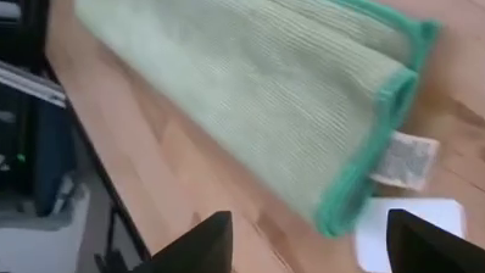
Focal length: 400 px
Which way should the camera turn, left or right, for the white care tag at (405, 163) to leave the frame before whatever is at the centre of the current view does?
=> Left.
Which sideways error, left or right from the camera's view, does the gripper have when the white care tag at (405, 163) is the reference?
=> Left.
